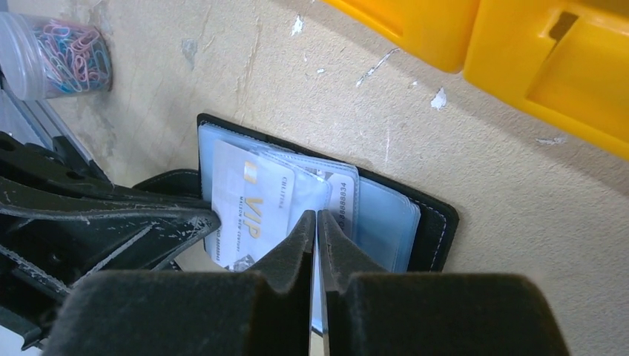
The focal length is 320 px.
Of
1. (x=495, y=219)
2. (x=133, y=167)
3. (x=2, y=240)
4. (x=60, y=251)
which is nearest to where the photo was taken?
(x=495, y=219)

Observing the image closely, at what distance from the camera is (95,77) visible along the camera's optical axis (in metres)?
0.251

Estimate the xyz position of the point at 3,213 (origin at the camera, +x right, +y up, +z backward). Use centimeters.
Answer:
(-14.6, -1.4, -14.7)

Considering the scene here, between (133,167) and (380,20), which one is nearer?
(380,20)

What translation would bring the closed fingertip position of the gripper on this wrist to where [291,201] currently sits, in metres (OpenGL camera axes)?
(-0.013, 0.006, -0.010)

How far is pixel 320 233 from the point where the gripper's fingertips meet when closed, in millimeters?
35

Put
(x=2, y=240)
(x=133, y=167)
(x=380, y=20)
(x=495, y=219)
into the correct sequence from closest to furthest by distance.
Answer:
1. (x=380, y=20)
2. (x=495, y=219)
3. (x=2, y=240)
4. (x=133, y=167)

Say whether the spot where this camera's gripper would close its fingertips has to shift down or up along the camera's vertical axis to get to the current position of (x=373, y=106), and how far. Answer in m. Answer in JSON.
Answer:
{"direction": "up", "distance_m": 0.046}

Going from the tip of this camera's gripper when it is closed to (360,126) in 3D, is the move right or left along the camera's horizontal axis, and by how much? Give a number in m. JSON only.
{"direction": "right", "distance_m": 0.019}

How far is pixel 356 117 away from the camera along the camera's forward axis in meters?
0.137

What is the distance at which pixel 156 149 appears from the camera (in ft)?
0.813

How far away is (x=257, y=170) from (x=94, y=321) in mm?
137

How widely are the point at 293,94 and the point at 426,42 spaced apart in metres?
0.086

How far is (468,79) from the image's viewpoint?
0.077 meters

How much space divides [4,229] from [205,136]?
0.101m

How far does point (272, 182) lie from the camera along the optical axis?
0.535 feet

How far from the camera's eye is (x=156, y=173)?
259 millimetres

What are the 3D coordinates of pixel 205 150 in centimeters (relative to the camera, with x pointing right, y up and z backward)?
(-6.8, 1.9, -19.1)

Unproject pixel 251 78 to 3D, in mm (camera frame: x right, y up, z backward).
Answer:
(-36, 55, -167)

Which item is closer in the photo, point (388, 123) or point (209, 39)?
point (388, 123)

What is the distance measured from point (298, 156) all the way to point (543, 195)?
9.7 centimetres

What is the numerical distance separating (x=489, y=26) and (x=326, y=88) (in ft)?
0.287

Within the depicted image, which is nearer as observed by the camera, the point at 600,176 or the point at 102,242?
the point at 600,176

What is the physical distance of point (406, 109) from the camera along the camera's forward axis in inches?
4.83

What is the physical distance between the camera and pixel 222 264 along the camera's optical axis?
0.677 ft

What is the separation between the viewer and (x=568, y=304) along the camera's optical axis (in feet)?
0.351

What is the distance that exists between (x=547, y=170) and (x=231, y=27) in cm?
15.5
